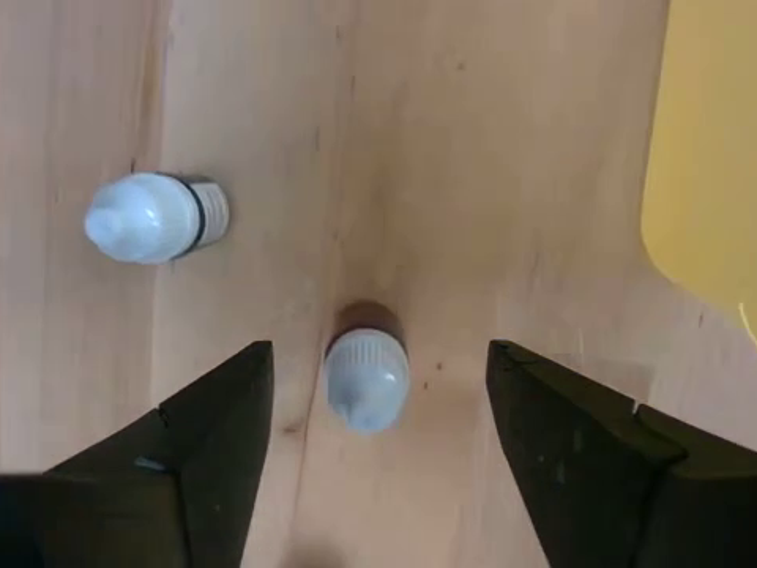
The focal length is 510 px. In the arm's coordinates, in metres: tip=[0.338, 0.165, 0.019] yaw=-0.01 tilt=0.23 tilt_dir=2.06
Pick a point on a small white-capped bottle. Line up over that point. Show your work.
Small white-capped bottle: pixel (158, 215)
Where the gripper would land: (390, 368)
Gap right in the picture ≈ -0.042 m
Gap up in the picture ≈ 0.032 m
Picture right, in the arm's axes = (cos(yaw), sin(yaw)) = (cos(-0.01), sin(-0.01)) = (1.000, -0.010)
Picture up, in the arm's axes = (-sin(yaw), cos(yaw)) = (0.010, 1.000)
Move = gap right × picture right + gap up × picture up = -0.042 × (1.000, -0.010) + 0.032 × (0.010, 1.000) = (-0.042, 0.032) m
New position = tip + move = (0.338, 0.165) + (-0.042, 0.032) = (0.296, 0.197) m
Length of the move = √((-0.042)² + 0.032²) = 0.053 m
Lined up to begin with (within 0.02 m)? 0.053 ≥ 0.02, so no
